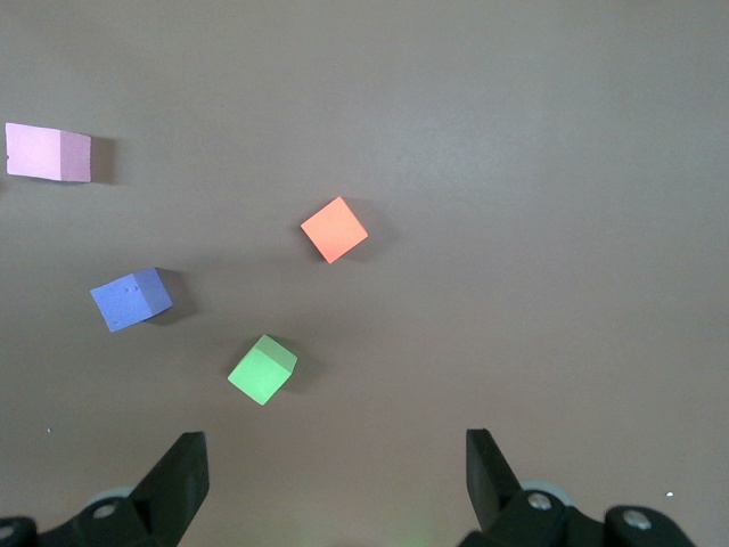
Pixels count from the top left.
the green block at (264, 369)_width	2.3 inches
the orange block at (335, 230) aperture needed	2.4 inches
the orange block at (335, 230) depth	21.1 inches
depth to the pink block at (41, 153)	20.3 inches
